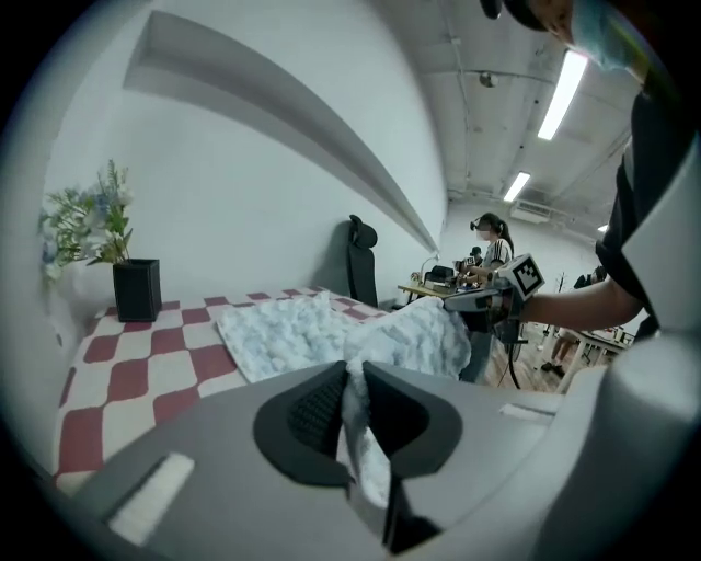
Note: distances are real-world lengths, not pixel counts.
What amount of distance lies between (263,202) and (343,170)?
0.509 m

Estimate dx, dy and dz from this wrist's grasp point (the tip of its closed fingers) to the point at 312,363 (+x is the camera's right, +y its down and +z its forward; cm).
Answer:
(-6.9, 8.6, 14.2)

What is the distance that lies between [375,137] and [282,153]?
1.674 feet

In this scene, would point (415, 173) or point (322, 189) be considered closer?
point (322, 189)

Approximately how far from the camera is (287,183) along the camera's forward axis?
58.5 centimetres

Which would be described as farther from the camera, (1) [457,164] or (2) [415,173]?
(1) [457,164]

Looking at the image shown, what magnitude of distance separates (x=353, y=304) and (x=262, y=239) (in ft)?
1.408

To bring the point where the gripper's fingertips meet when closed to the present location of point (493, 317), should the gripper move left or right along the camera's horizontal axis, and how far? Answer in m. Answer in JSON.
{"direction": "right", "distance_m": 0.269}

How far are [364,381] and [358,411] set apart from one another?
0.022 m

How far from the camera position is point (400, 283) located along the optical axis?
216.7 cm

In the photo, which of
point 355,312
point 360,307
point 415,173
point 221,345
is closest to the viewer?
point 221,345

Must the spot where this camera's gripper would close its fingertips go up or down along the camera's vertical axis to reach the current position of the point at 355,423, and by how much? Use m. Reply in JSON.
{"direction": "down", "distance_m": 0.043}

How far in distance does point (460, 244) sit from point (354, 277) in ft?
14.792

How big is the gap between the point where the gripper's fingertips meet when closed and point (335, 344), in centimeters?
21.9

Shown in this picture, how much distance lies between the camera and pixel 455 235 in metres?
4.092

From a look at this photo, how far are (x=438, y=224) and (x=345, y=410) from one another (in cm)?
388.4

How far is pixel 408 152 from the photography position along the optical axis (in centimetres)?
111.3

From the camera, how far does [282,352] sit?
0.826ft

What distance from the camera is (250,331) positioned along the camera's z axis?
29.8cm

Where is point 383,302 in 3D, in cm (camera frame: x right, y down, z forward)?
(38.3, 26.4, 181.4)

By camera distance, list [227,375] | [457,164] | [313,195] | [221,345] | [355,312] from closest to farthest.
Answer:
1. [227,375]
2. [221,345]
3. [355,312]
4. [313,195]
5. [457,164]

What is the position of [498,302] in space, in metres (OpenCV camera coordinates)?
(0.264, 0.042, 0.232)

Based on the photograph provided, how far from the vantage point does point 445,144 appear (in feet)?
7.162

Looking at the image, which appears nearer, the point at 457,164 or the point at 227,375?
the point at 227,375

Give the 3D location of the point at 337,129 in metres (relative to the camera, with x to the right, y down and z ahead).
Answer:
(-0.052, -0.658, 0.576)

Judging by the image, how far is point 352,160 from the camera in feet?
2.668

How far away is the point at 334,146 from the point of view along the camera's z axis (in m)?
0.691
